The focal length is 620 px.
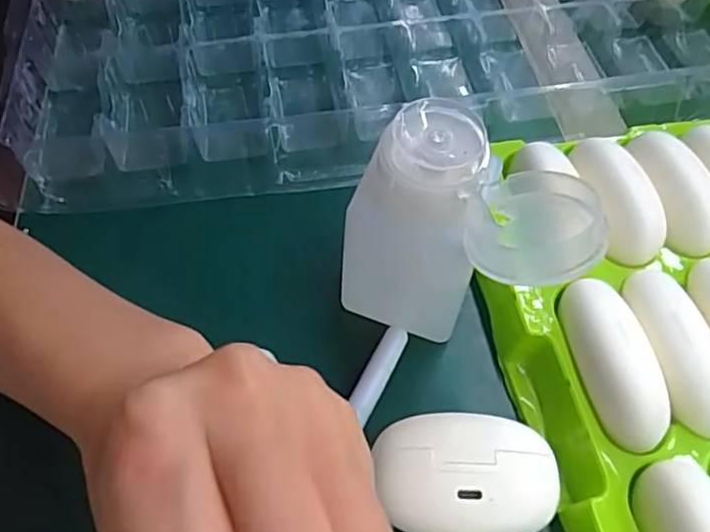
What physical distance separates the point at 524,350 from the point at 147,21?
0.32 metres

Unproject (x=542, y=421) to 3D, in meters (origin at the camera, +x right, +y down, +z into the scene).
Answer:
(0.077, 0.062, 0.259)

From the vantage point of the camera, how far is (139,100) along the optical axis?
0.36 m

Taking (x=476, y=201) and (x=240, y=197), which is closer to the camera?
(x=476, y=201)

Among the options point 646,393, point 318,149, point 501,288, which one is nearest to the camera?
point 646,393

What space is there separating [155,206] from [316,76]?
0.424 ft

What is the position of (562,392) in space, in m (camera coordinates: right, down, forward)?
(0.082, 0.049, 0.249)

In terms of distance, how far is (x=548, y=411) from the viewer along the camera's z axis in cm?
25.7

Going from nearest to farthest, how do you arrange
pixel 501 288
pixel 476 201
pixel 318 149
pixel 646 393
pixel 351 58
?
1. pixel 476 201
2. pixel 646 393
3. pixel 501 288
4. pixel 318 149
5. pixel 351 58

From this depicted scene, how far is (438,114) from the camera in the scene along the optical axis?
218mm

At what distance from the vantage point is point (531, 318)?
0.26 meters

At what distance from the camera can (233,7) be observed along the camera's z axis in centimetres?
40.0

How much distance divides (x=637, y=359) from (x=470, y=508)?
0.267 feet

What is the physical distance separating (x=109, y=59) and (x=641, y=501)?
0.33 metres

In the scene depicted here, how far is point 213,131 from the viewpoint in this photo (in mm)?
312

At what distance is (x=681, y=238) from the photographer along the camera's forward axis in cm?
28.2

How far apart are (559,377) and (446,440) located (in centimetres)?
5.3

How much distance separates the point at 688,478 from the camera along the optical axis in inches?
8.58

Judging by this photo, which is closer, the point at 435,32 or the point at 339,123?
the point at 339,123

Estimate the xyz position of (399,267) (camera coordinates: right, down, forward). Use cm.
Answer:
(1.8, 0.0, 23.9)

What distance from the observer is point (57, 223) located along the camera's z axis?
0.31 meters
